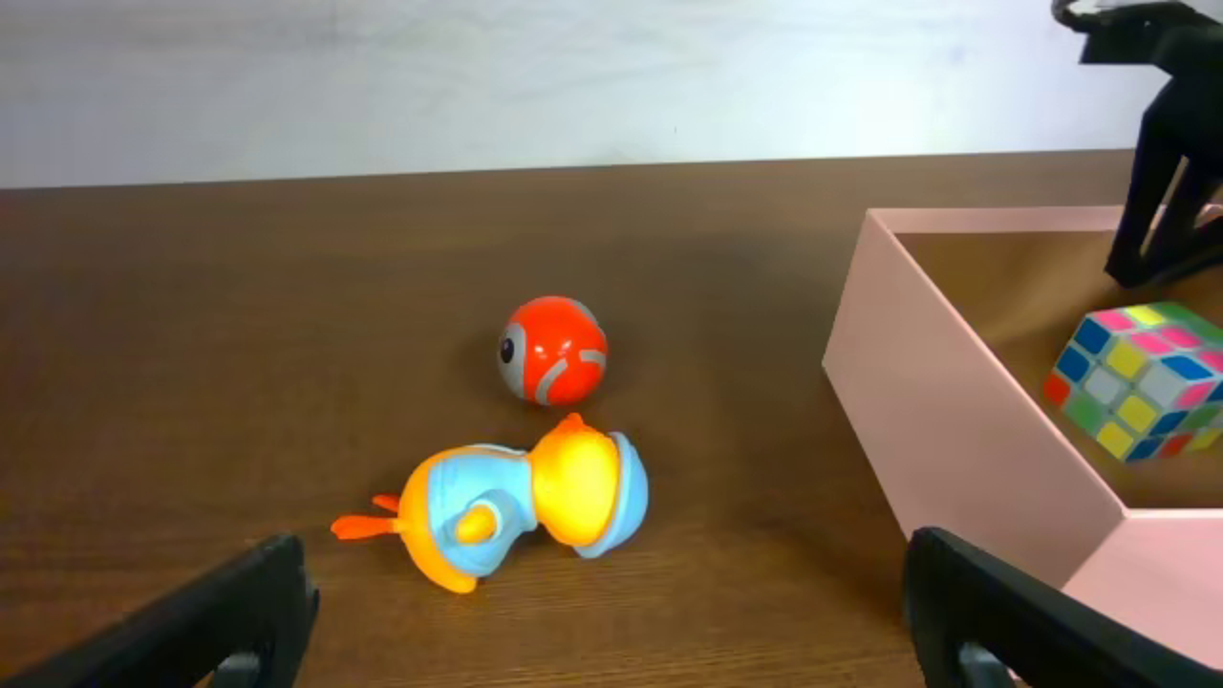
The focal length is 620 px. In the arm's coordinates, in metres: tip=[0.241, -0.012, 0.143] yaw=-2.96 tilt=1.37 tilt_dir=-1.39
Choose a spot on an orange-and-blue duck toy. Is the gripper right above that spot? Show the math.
Orange-and-blue duck toy: at (486, 490)
Going straight down, the gripper lands: below the picture
Error right in the picture: about -0.048 m
Error up in the picture: about 0.098 m
Picture right, in the arm's axes = (cos(yaw), sin(yaw)) = (cos(-2.96), sin(-2.96)) = (-0.984, -0.181)
Picture up, in the arm's axes = (-sin(yaw), cos(yaw)) = (0.181, -0.984)
Move = error right * picture right + error up * picture up = -0.048 * (-0.984, -0.181) + 0.098 * (0.181, -0.984) = (0.065, -0.088) m
Target = tip + move = (0.241, -0.012) + (0.065, -0.088) = (0.306, -0.100) m
Length of the move = sqrt(0.065^2 + (-0.088)^2) = 0.109 m
Lined up (within 0.02 m)? 0.109 >= 0.02, so no
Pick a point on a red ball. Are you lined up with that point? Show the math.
Red ball: at (555, 341)
Going straight down, the gripper lands: below the picture
Error right in the picture: about -0.029 m
Error up in the picture: about 0.191 m
Picture right, in the arm's axes = (cos(yaw), sin(yaw)) = (cos(-2.96), sin(-2.96)) = (-0.984, -0.181)
Picture up, in the arm's axes = (-sin(yaw), cos(yaw)) = (0.181, -0.984)
Move = error right * picture right + error up * picture up = -0.029 * (-0.984, -0.181) + 0.191 * (0.181, -0.984) = (0.063, -0.183) m
Target = tip + move = (0.241, -0.012) + (0.063, -0.183) = (0.304, -0.195) m
Length of the move = sqrt(0.063^2 + (-0.183)^2) = 0.194 m
Lined up (within 0.02 m)? 0.194 >= 0.02, so no
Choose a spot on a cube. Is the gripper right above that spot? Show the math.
Cube: at (1136, 379)
Going straight down, the gripper lands: below the picture
Error right in the picture: about 0.257 m
Error up in the picture: about 0.175 m
Picture right, in the arm's axes = (cos(yaw), sin(yaw)) = (cos(-2.96), sin(-2.96)) = (-0.984, -0.181)
Picture up, in the arm's axes = (-sin(yaw), cos(yaw)) = (0.181, -0.984)
Move = error right * picture right + error up * picture up = 0.257 * (-0.984, -0.181) + 0.175 * (0.181, -0.984) = (-0.221, -0.219) m
Target = tip + move = (0.241, -0.012) + (-0.221, -0.219) = (0.020, -0.231) m
Length of the move = sqrt((-0.221)^2 + (-0.219)^2) = 0.311 m
Lined up (within 0.02 m)? 0.311 >= 0.02, so no
